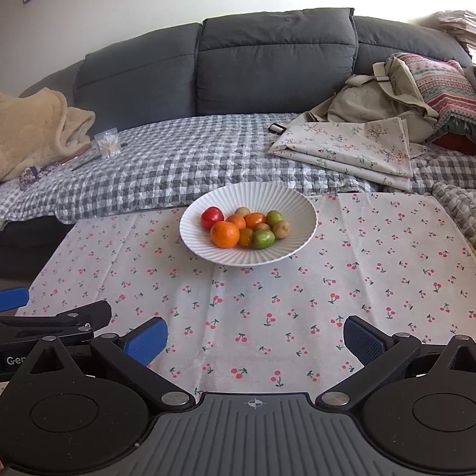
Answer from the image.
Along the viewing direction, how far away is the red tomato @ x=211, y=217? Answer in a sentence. The distance between the lens and the red tomato @ x=211, y=217 is 0.422 metres.
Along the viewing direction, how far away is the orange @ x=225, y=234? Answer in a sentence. The distance between the lens and the orange @ x=225, y=234 is 0.391 metres.
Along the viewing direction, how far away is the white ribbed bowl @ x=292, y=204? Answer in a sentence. The distance between the lens and the white ribbed bowl @ x=292, y=204 is 0.459 metres.
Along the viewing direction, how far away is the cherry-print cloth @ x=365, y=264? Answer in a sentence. The distance between the lens and the cherry-print cloth @ x=365, y=264 is 0.382 metres.
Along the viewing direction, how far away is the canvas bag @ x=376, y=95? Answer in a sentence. The distance between the lens and the canvas bag @ x=376, y=95 is 0.635 metres.
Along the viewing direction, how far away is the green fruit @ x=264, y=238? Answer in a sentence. The distance between the lens and the green fruit @ x=264, y=238 is 0.394 metres.
